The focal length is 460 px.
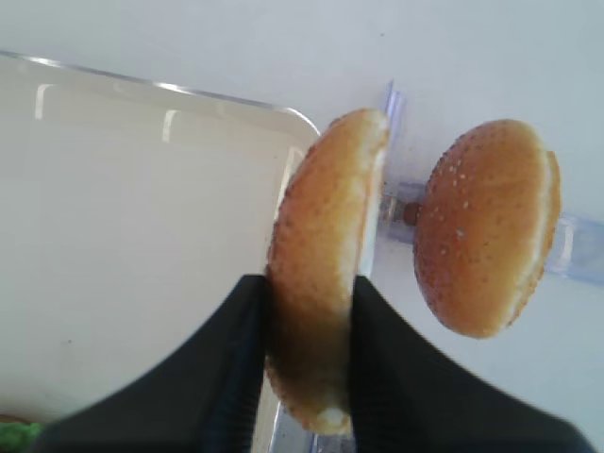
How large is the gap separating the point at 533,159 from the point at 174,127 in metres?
0.18

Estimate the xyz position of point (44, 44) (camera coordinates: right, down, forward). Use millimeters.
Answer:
(-143, -92, 256)

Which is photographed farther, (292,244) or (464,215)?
(464,215)

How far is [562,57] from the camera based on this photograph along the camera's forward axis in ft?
0.81

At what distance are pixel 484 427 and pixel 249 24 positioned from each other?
0.24 meters

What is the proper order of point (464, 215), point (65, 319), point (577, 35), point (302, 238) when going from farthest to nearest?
point (65, 319), point (577, 35), point (464, 215), point (302, 238)

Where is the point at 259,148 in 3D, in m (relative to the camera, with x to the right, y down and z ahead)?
(-0.026, -0.036, 0.257)

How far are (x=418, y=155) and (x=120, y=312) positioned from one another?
0.19 metres

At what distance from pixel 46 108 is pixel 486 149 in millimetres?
231

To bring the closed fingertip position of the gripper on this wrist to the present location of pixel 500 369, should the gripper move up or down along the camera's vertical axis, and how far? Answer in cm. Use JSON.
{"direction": "down", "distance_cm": 6.3}

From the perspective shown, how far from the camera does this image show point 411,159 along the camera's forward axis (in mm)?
254

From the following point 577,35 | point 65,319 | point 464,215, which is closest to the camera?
point 464,215

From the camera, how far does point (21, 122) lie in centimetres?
25.9

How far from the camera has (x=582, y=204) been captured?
0.25m

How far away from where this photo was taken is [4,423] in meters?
0.26

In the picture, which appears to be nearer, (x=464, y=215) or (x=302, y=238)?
(x=302, y=238)

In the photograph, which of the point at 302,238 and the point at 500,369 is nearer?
the point at 302,238

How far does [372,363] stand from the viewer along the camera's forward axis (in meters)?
0.08

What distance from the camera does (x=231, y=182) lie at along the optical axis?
0.26m

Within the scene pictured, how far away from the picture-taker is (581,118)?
0.813ft

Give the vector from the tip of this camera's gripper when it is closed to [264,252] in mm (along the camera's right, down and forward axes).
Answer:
(-22, -2, 140)

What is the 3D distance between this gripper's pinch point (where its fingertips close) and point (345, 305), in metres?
0.02

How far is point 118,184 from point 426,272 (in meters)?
0.17

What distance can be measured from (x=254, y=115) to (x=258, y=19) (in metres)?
0.05

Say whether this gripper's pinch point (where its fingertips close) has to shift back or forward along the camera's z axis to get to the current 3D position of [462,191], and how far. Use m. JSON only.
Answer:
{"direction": "forward", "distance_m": 0.053}

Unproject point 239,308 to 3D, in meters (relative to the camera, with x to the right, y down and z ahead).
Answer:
(-0.014, 0.020, 0.098)

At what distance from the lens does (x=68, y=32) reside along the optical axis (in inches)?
10.03
